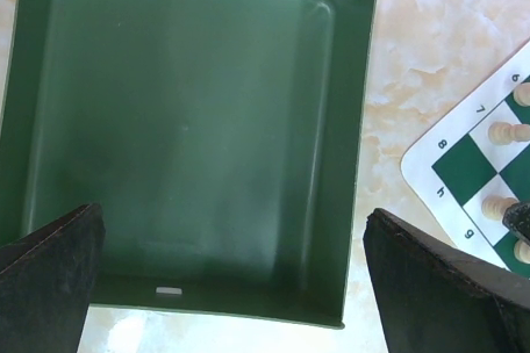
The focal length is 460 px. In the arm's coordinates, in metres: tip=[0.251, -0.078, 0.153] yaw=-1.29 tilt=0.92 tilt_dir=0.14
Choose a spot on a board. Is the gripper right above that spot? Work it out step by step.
Board: pixel (452, 167)
Spot straight below the gripper: (193, 201)
Error right in the image: about 0.179 m
Error up in the image: about 0.021 m
Image right, in the arm's axes = (cos(yaw), sin(yaw)) = (cos(-1.29), sin(-1.29)) = (0.277, -0.961)
Image up, in the arm's axes = (-sin(yaw), cos(yaw)) = (0.961, 0.277)
Move = error right * image right + error up * image up = 0.179 * (0.277, -0.961) + 0.021 * (0.961, 0.277) = (0.070, -0.166) m
New position = tip + move = (0.251, -0.078) + (0.070, -0.166) = (0.321, -0.244) m
Length of the move = sqrt(0.070^2 + (-0.166)^2) = 0.180 m
Lined up (within 0.02 m)? 0.180 >= 0.02, so no
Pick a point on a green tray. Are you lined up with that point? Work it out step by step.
Green tray: pixel (184, 94)
Spot straight below the gripper: (193, 201)
Error right in the image: about -0.006 m
Error up in the image: about 0.067 m
Image right, in the arm's axes = (cos(yaw), sin(yaw)) = (cos(-1.29), sin(-1.29)) = (0.277, -0.961)
Image up, in the arm's axes = (-sin(yaw), cos(yaw)) = (0.961, 0.277)
Move = error right * image right + error up * image up = -0.006 * (0.277, -0.961) + 0.067 * (0.961, 0.277) = (0.063, 0.024) m
New position = tip + move = (0.251, -0.078) + (0.063, 0.024) = (0.314, -0.054) m
Length of the move = sqrt(0.063^2 + 0.024^2) = 0.067 m
Lined up (within 0.02 m)? 0.067 >= 0.02, so no
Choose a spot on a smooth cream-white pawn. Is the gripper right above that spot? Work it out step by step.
Smooth cream-white pawn: pixel (528, 94)
Spot straight below the gripper: (193, 201)
Error right in the image: about 0.230 m
Error up in the image: about 0.072 m
Image right, in the arm's axes = (cos(yaw), sin(yaw)) = (cos(-1.29), sin(-1.29)) = (0.277, -0.961)
Image up, in the arm's axes = (-sin(yaw), cos(yaw)) = (0.961, 0.277)
Move = error right * image right + error up * image up = 0.230 * (0.277, -0.961) + 0.072 * (0.961, 0.277) = (0.133, -0.201) m
New position = tip + move = (0.251, -0.078) + (0.133, -0.201) = (0.384, -0.279) m
Length of the move = sqrt(0.133^2 + (-0.201)^2) = 0.241 m
Lined up (within 0.02 m)? 0.241 >= 0.02, so no
